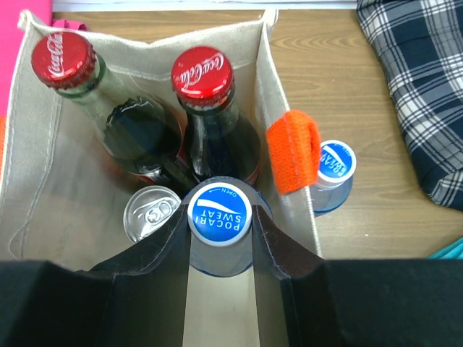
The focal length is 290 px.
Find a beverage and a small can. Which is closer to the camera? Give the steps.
Beverage: at (222, 141), depth ≈ 17.0 cm
Small can: at (153, 204), depth ≈ 24.6 cm
Depths: 17.0 < 24.6
Answer: beverage
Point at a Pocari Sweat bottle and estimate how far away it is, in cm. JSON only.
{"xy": [221, 202], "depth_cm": 12.9}
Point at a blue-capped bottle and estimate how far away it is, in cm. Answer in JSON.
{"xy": [331, 188], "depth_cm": 19.2}
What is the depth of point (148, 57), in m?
0.159
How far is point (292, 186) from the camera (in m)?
0.143
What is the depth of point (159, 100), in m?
0.202
